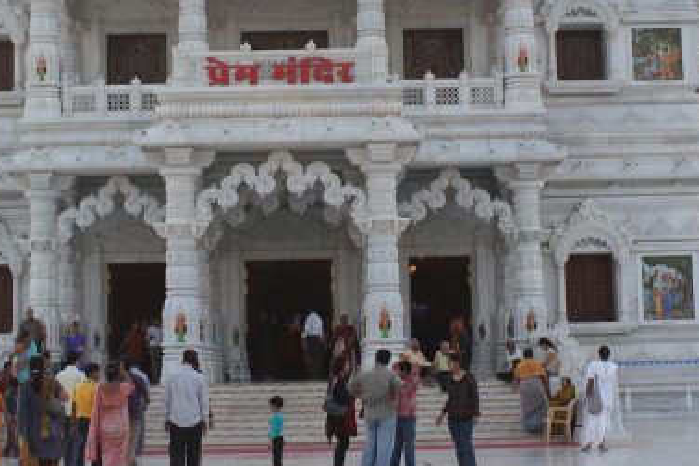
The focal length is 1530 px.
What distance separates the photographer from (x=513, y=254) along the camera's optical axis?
32.7 meters

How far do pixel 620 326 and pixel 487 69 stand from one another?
6451 millimetres

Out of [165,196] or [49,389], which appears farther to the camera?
[165,196]

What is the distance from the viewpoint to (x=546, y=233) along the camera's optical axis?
3407 cm

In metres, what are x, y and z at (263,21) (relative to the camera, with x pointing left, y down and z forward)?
(1.97, -4.84, 34.80)

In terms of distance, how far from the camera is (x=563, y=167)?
34329mm

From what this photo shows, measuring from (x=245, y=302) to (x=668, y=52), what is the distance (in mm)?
11347

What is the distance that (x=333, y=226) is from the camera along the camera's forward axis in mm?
33963

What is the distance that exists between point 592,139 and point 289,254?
24.1ft

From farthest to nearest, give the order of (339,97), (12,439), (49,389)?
(339,97) → (12,439) → (49,389)

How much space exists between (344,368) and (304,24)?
526 inches

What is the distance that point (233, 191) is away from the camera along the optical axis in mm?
29963

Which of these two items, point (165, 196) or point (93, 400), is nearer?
point (93, 400)

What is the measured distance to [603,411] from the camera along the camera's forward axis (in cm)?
2360

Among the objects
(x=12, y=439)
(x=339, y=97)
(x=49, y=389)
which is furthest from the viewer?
(x=339, y=97)

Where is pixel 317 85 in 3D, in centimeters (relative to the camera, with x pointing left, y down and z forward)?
(63, -288, 2986)

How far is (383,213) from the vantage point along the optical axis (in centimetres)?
2978

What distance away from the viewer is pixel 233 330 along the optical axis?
33.7 m

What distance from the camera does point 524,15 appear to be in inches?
1279

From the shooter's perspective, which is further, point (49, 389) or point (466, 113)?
point (466, 113)

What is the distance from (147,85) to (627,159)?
10930mm

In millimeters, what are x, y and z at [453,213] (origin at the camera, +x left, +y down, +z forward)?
(-2319, -435, 34077)

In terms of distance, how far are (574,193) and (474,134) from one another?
155 inches
